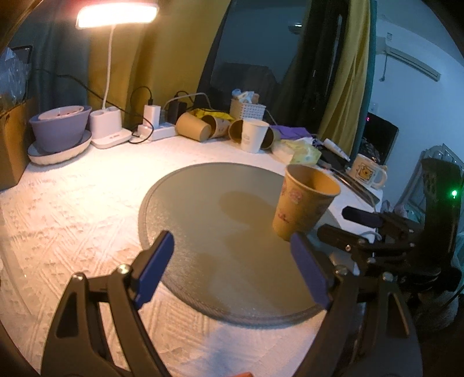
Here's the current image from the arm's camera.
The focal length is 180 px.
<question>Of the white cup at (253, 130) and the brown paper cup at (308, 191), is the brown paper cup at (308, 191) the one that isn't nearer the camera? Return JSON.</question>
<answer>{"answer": "no"}</answer>
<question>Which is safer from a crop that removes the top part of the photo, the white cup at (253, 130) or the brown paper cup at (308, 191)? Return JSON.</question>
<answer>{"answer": "the brown paper cup"}</answer>
